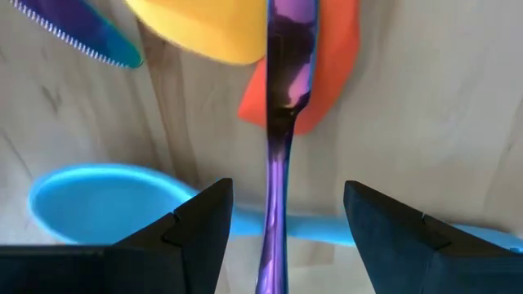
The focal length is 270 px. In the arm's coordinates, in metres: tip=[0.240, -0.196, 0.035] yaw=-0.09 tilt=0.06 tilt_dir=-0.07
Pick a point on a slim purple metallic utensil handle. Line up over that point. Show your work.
Slim purple metallic utensil handle: pixel (278, 188)
Going straight down, the gripper lands at: (283, 178)
Error right in the image ≈ -0.003 m
Error up in the image ≈ -0.005 m
Image right, in the arm's axes = (cos(yaw), sin(yaw)) = (cos(-0.09), sin(-0.09)) = (0.996, -0.090)
Image up, in the arm's axes = (-sin(yaw), cos(yaw)) = (0.090, 0.996)
Move = error right * image right + error up * image up = -0.003 * (0.996, -0.090) + (-0.005) * (0.090, 0.996) = (-0.003, -0.005) m
Target = tip + move = (0.240, -0.196) + (-0.003, -0.005) = (0.237, -0.201) m
Length of the move = sqrt((-0.003)^2 + (-0.005)^2) = 0.006 m
Lined up to begin with (within 0.02 m)? 0.006 < 0.02, so yes
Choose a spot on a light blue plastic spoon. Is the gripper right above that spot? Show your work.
Light blue plastic spoon: pixel (97, 200)
Going straight down, the gripper lands at: (283, 178)
Error right in the image ≈ -0.097 m
Error up in the image ≈ -0.017 m
Image right, in the arm's axes = (cos(yaw), sin(yaw)) = (cos(-0.09), sin(-0.09)) = (0.996, -0.090)
Image up, in the arm's axes = (-sin(yaw), cos(yaw)) = (0.090, 0.996)
Move = error right * image right + error up * image up = -0.097 * (0.996, -0.090) + (-0.017) * (0.090, 0.996) = (-0.098, -0.008) m
Target = tip + move = (0.240, -0.196) + (-0.098, -0.008) = (0.142, -0.204) m
Length of the move = sqrt((-0.098)^2 + (-0.008)^2) = 0.098 m
Lined up (within 0.02 m)? 0.098 >= 0.02, so no
